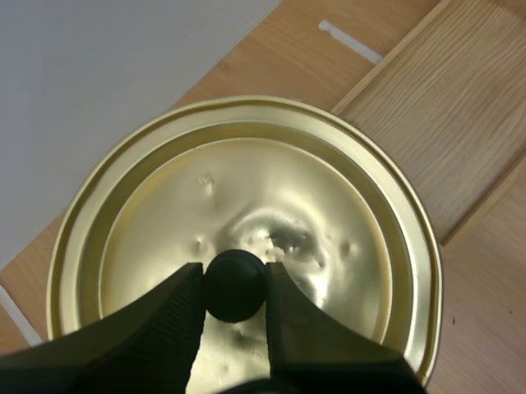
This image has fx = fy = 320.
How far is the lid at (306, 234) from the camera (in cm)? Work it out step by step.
Real size: about 16.1 cm
Opposite edges: (70, 206), (438, 251)
Size in pixels = sqrt((438 - 70)^2 + (251 - 206)^2) = 371 px
Distance from the camera = focal length * real size / size in pixels = 320 * 16.1 / 371 = 13.9 cm
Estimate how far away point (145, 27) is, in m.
0.389
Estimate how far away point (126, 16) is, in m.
0.398
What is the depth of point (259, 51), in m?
0.358
